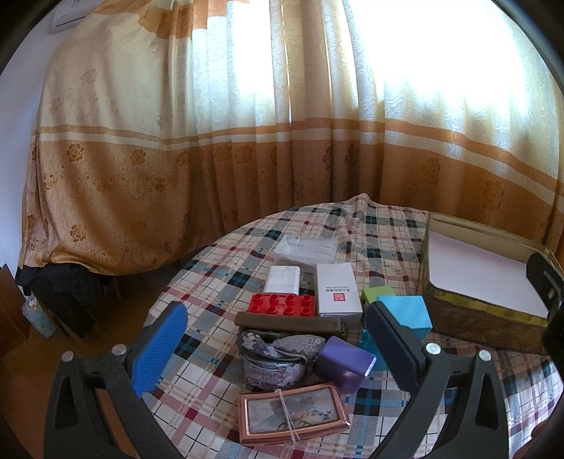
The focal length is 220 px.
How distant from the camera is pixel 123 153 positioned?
70.7 centimetres

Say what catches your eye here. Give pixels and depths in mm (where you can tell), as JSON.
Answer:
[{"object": "white power bank", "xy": [283, 280], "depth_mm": 229}, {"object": "green block", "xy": [377, 295]}, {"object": "brown bar", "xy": [291, 323], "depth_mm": 172}, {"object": "white box", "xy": [338, 290], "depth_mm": 202}, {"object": "sequinned pouch", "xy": [275, 360], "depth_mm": 137}, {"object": "wooden floor", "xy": [35, 353]}]

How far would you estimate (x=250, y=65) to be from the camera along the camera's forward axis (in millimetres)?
619

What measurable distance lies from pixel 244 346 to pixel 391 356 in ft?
0.37

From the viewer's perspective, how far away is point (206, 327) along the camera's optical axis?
193 millimetres

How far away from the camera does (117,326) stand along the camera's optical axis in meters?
0.84

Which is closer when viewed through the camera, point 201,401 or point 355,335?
point 201,401

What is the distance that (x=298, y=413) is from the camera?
11.0 cm

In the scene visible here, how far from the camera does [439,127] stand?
35.0cm

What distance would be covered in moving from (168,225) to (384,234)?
1.03 m

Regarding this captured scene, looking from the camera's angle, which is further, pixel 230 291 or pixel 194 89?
pixel 194 89

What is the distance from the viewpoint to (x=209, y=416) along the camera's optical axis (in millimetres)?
114

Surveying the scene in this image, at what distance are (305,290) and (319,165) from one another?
18.01 inches

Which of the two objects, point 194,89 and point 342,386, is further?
point 194,89

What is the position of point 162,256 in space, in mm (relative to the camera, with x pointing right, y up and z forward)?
(-600, -75, 1031)

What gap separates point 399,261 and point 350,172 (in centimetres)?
40.1

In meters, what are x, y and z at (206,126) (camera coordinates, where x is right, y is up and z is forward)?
(-0.352, 0.584, 0.941)

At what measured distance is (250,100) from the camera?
707 millimetres
